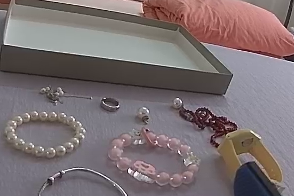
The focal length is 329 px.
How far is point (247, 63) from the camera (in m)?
0.635
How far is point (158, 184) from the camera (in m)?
0.280
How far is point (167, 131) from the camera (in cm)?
35.8
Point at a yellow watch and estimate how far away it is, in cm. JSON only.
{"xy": [249, 150], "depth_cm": 33.3}
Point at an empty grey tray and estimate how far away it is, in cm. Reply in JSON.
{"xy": [112, 70], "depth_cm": 41.4}
